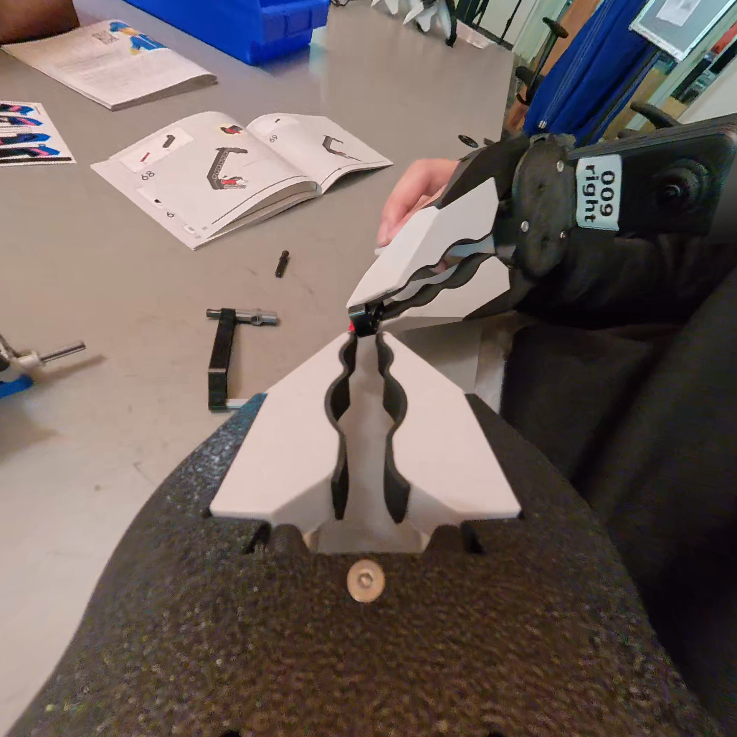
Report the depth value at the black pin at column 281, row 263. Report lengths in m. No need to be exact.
The depth is 0.22 m.
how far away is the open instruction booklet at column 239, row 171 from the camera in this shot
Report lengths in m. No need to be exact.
0.24 m.
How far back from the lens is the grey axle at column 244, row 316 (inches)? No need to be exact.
7 in from the camera.
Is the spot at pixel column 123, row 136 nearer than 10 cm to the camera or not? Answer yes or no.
No.
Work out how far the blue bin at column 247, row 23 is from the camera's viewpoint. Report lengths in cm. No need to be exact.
That's 35 cm.
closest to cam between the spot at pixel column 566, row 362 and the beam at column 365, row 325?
The beam at column 365, row 325, by the look of it.
